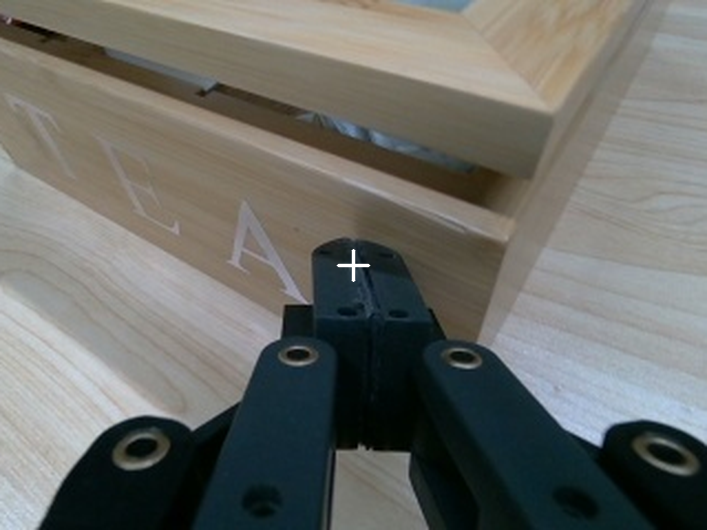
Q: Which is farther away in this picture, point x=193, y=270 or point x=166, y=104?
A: Point x=193, y=270 is deeper.
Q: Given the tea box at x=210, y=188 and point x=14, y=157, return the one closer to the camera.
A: The tea box at x=210, y=188.
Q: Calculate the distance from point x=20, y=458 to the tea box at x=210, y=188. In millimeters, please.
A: 98 millimetres or so.
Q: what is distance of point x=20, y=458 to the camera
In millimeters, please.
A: 133 millimetres or so.
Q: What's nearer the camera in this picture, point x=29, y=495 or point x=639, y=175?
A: That would be point x=29, y=495.
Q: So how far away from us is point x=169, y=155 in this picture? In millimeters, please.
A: Roughly 127 millimetres from the viewpoint.
